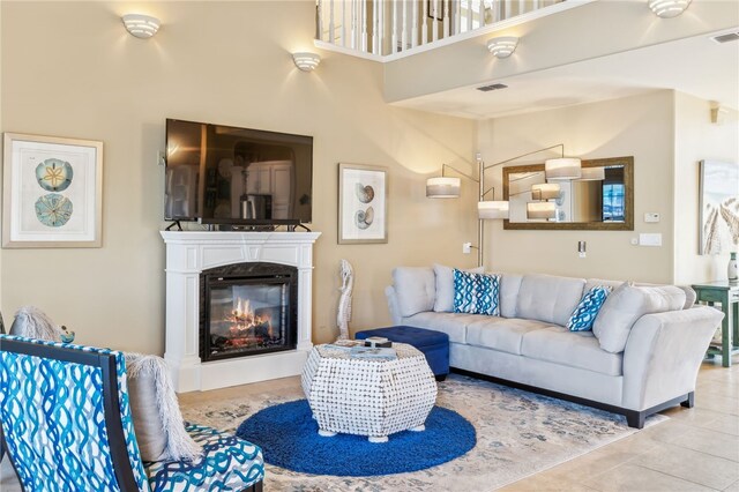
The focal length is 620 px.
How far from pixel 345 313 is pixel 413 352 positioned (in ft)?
6.18

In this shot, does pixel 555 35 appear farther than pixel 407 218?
No

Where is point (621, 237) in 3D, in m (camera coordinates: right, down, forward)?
(2.49, -0.09, 6.06)

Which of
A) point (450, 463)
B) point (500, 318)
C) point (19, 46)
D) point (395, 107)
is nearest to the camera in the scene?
point (450, 463)

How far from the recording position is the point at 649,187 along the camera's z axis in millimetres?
5867

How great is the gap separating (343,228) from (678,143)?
323cm

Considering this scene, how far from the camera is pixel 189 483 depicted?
6.76 ft

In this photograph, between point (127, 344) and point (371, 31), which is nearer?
point (127, 344)

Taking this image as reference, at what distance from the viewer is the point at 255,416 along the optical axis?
4.09m

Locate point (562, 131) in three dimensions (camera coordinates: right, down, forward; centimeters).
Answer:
(205, -122, 653)

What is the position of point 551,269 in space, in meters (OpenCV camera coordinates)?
(1.97, 0.26, 6.68)

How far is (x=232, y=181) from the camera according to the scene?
16.3 ft

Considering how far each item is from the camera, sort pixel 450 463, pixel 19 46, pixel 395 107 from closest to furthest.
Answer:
pixel 450 463, pixel 19 46, pixel 395 107

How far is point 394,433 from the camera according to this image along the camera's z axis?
368cm

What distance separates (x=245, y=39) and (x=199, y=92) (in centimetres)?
66

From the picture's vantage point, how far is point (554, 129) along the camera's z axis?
6.59 m

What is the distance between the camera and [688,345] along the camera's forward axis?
420cm

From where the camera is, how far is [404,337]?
194 inches

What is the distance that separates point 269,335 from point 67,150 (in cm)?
214

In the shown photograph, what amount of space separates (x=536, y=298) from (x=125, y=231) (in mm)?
3355

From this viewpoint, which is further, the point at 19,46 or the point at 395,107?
the point at 395,107

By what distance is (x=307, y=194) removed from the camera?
550 cm

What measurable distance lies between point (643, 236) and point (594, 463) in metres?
3.19
